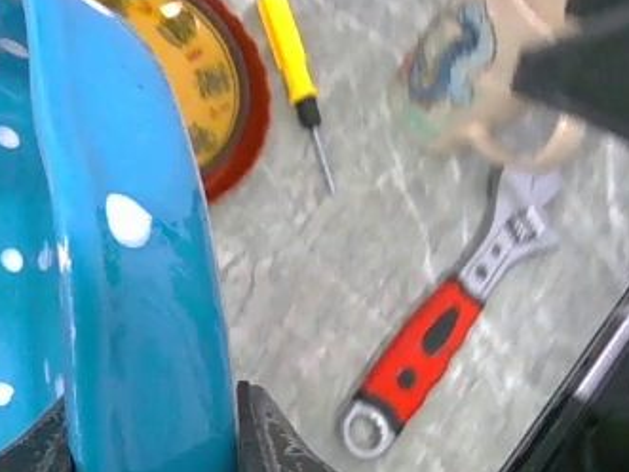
The z-distance from the camera to the surface at (225, 44) is 512 millimetres.
The surface at (375, 236) sits 527 millimetres from the camera.
The estimated distance from the surface at (548, 212) to the surface at (346, 65) is 172 millimetres.
The depth at the surface at (548, 212) is 592 millimetres.
Along the camera's viewing axis, the surface at (451, 101) is 517 millimetres out.
In camera coordinates, the surface at (295, 233) has a depth of 504 millimetres.
Measured from the camera, the surface at (316, 223) is 513 millimetres away.
The surface at (375, 236) and the surface at (225, 44) sit about 151 millimetres from each other.
